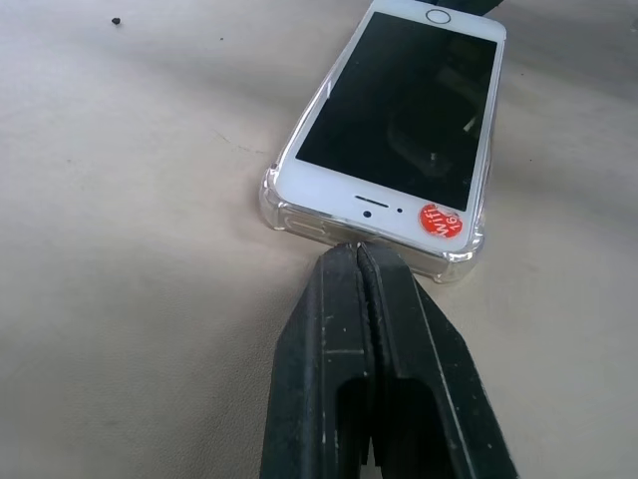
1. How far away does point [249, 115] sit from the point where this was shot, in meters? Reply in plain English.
Relative to the camera, point [249, 115] sits at a depth of 0.136 m.
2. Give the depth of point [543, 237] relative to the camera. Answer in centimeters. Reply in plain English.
The range from the camera to point [543, 237] is 11.7 cm.
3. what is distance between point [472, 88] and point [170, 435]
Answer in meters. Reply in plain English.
From point [472, 88] to point [170, 435] it is 0.143 m.
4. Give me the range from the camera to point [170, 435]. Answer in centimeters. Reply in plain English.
The estimated depth of point [170, 435] from the camera is 8.0 cm.
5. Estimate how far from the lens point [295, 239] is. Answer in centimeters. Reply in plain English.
Along the camera's viewing axis, point [295, 239] is 11.1 cm out.
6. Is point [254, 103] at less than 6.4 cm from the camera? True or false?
False
